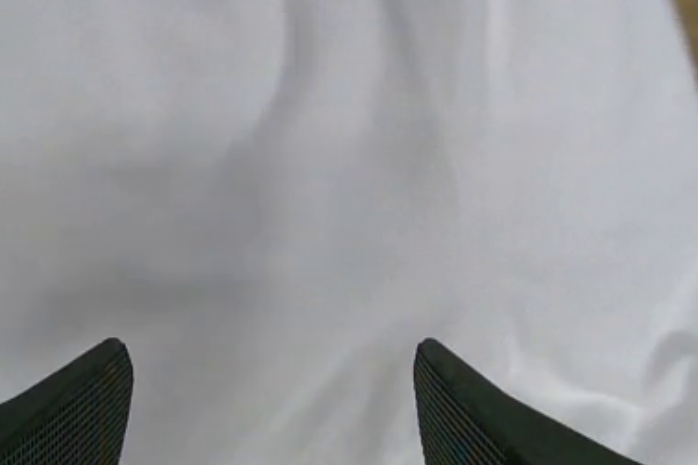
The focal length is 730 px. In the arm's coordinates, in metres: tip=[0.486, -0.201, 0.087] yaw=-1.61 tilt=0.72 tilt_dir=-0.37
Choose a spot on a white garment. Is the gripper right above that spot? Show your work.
White garment: pixel (276, 98)
Where the gripper would land: (221, 292)
Offset right in the image ≈ 0.015 m
Offset up in the image ≈ 0.053 m
Image right, in the arm's axes = (cos(yaw), sin(yaw)) = (cos(-1.61), sin(-1.61)) = (-0.039, -0.999)
Image up, in the arm's axes = (-sin(yaw), cos(yaw)) = (0.999, -0.039)
Move = offset right × image right + offset up × image up = 0.015 × (-0.039, -0.999) + 0.053 × (0.999, -0.039) = (0.052, -0.017) m
Target = tip + move = (0.486, -0.201) + (0.052, -0.017) = (0.538, -0.218) m
Distance to move = √(0.052² + (-0.017)²) = 0.055 m
Lined up (within 0.02 m)? 0.055 ≥ 0.02, so no
